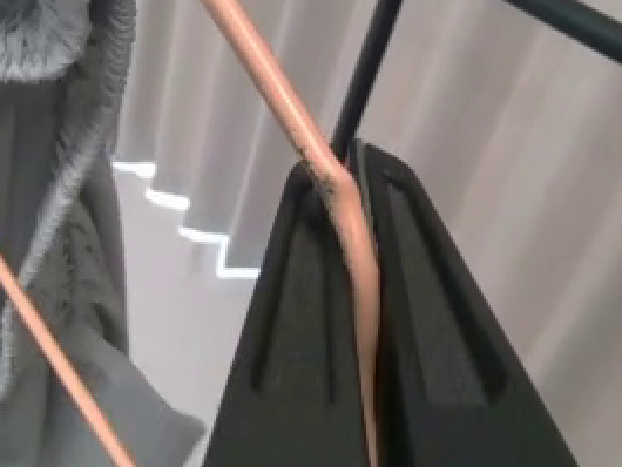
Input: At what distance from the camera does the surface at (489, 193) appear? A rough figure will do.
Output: Around 1.4m
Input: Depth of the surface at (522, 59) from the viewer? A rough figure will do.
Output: Around 1.3m
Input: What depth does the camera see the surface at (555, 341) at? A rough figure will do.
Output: Around 1.4m
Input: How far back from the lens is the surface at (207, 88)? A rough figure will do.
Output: Around 1.9m
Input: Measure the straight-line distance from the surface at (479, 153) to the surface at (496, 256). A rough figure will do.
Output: Around 0.2m
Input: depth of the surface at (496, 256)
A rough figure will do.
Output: Around 1.4m
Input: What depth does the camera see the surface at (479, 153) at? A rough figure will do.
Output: Around 1.4m
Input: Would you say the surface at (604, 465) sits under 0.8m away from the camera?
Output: No
